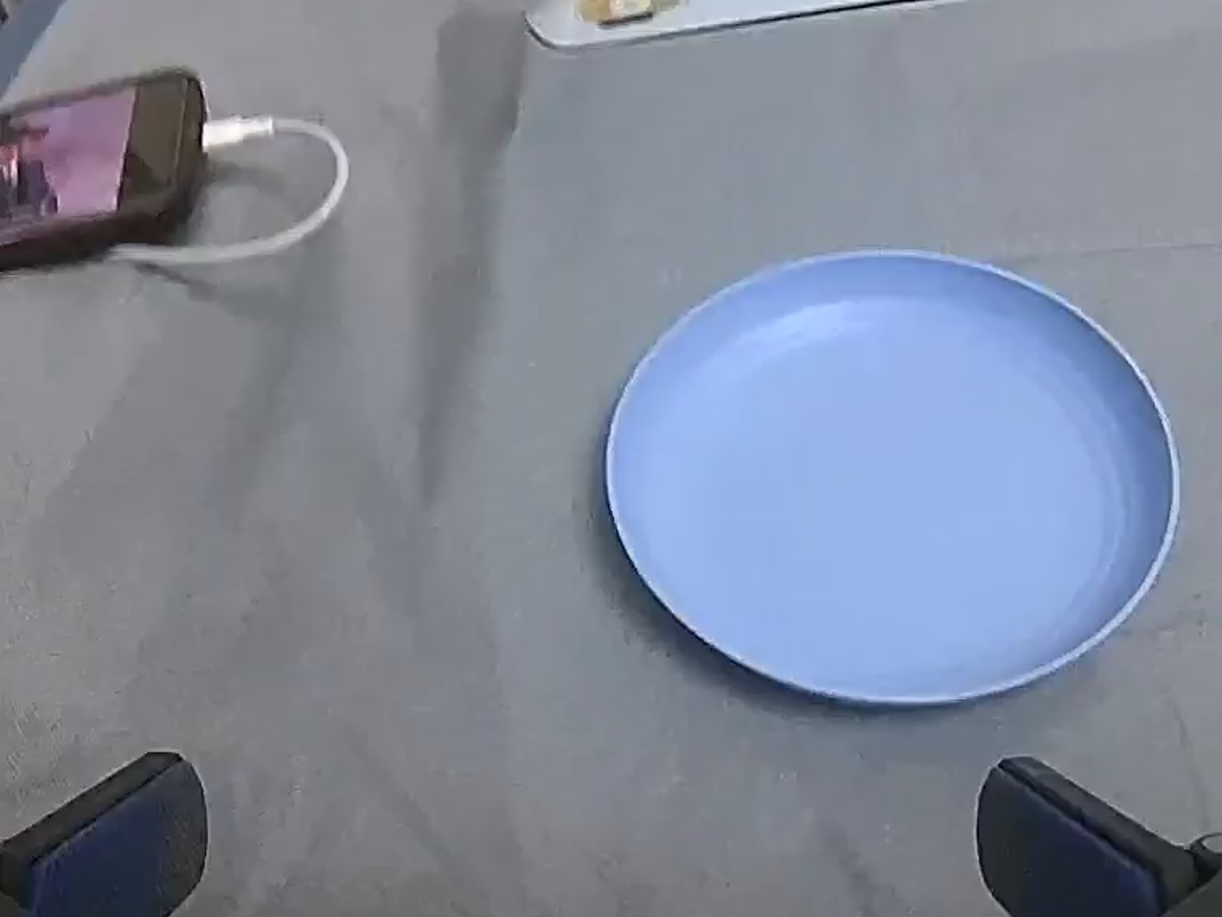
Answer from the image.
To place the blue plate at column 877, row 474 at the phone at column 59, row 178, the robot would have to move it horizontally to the left in the image.
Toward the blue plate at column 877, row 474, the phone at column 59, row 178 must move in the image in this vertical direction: down.
